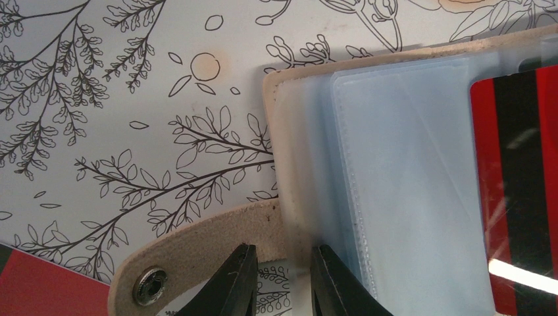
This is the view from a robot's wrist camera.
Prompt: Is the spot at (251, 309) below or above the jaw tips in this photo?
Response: below

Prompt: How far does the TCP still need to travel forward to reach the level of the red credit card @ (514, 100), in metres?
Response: 0.020

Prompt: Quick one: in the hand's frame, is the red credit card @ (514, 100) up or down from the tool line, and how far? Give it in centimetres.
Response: up 4.9

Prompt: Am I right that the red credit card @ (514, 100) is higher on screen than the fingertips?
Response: yes

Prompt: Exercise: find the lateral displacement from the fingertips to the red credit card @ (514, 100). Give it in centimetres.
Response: right 7.4

